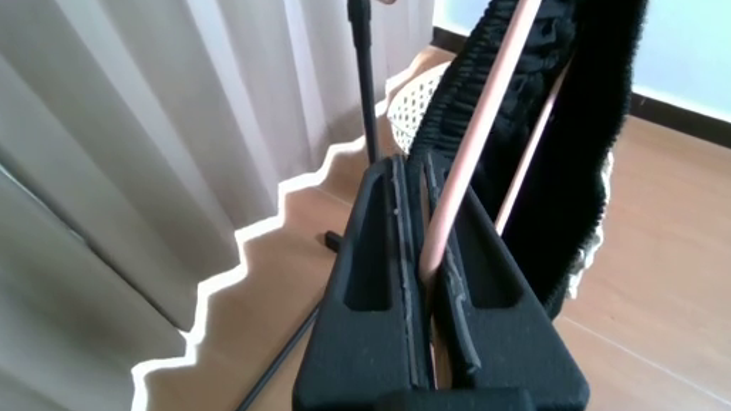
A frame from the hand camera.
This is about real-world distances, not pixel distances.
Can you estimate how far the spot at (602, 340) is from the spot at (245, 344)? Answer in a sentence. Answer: The spot at (245, 344) and the spot at (602, 340) are 0.93 meters apart.
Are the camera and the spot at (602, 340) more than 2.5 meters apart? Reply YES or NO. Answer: NO
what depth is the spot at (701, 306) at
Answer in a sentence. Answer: In this image, the depth of the spot at (701, 306) is roughly 1.22 meters.
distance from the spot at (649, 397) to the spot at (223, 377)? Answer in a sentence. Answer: Taking depth into account, the spot at (649, 397) and the spot at (223, 377) are 1.04 meters apart.
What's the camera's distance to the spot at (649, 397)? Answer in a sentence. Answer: From the lens, the spot at (649, 397) is about 1.10 meters away.
